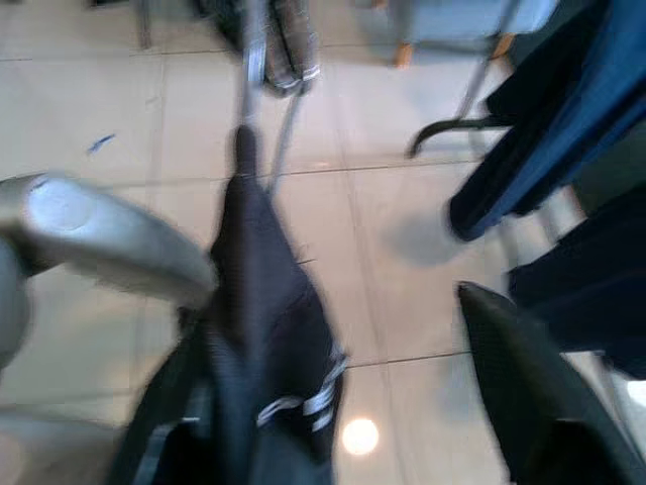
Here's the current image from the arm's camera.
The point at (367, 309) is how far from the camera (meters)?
Looks like 0.905 m.
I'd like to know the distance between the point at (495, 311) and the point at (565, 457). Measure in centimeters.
About 3.2 cm apart.
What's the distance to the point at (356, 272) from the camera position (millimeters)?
I'd say 938 mm.
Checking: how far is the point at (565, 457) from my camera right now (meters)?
That's 0.069 m.
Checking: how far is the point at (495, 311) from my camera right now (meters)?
0.094 m, roughly.
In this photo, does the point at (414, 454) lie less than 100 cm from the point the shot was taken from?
yes
